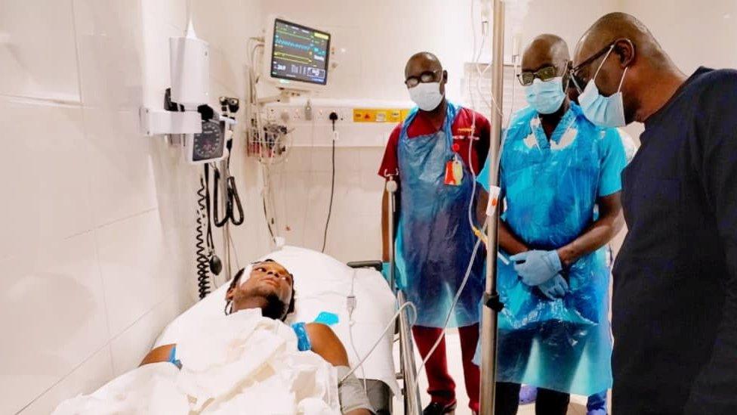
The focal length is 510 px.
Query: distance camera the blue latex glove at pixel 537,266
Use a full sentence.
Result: From the lens, the blue latex glove at pixel 537,266 is about 56.8 in away.
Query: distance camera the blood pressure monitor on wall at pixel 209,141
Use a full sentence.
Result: From the lens, the blood pressure monitor on wall at pixel 209,141 is about 58.7 in away.
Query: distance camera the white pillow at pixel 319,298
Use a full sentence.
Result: From the lens, the white pillow at pixel 319,298 is about 64.2 in away.
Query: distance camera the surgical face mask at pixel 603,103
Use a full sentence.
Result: From the lens, the surgical face mask at pixel 603,103 is about 43.3 in away.
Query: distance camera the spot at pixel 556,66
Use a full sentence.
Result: From the lens, the spot at pixel 556,66 is about 57.2 in away.
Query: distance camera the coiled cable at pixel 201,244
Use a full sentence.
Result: From the lens, the coiled cable at pixel 201,244 is about 63.4 in away.
